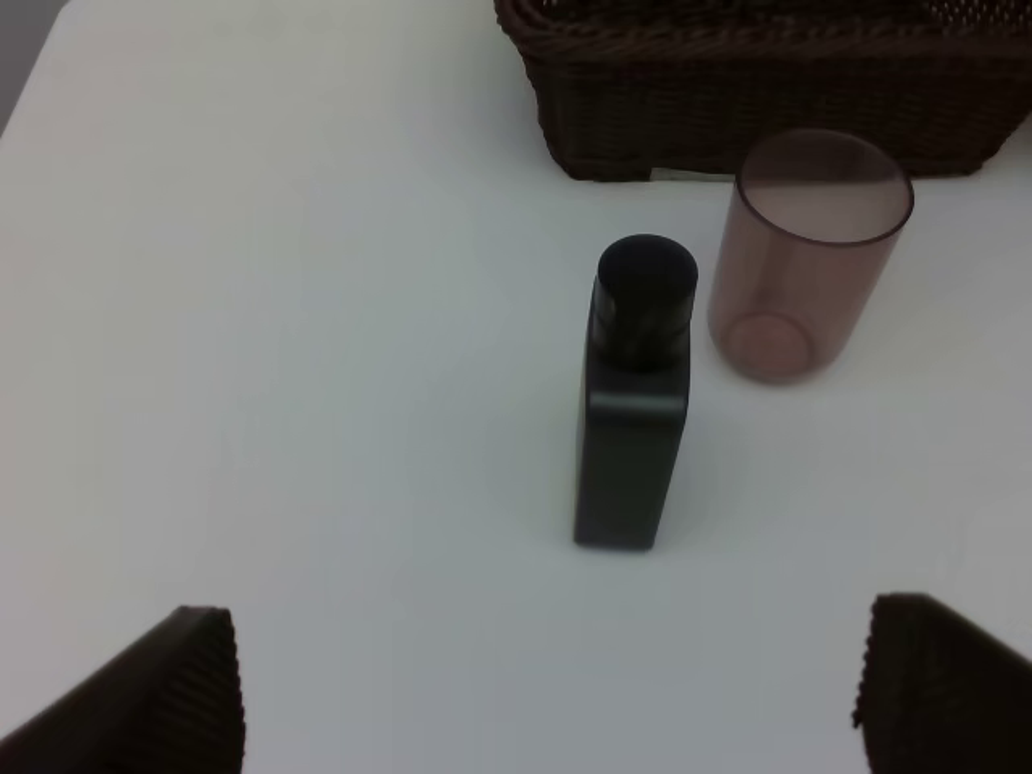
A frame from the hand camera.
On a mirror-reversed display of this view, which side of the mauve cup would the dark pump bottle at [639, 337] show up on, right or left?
Right

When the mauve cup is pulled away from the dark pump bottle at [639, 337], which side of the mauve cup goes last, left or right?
Left

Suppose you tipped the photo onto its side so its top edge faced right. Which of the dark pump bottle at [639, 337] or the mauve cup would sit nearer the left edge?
The dark pump bottle

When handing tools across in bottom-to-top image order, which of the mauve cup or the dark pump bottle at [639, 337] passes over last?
The mauve cup

